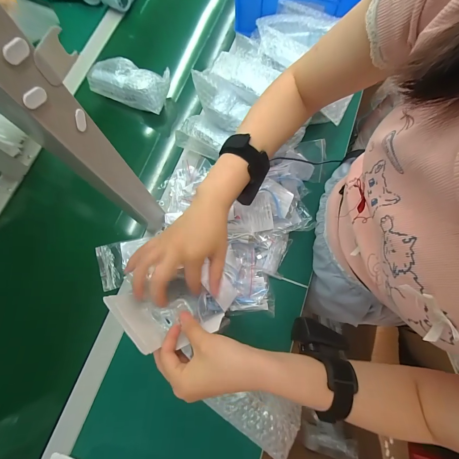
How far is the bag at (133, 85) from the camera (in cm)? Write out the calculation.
Edges: (89, 71), (168, 92)
Physical size ~ 18.3 cm
Size in the image = sqrt((168 - 89)**2 + (92 - 71)**2) = 82 px
Focal length ~ 250 px
Depth = focal length * physical size / size in the image = 250 * 18.3 / 82 = 55.8 cm
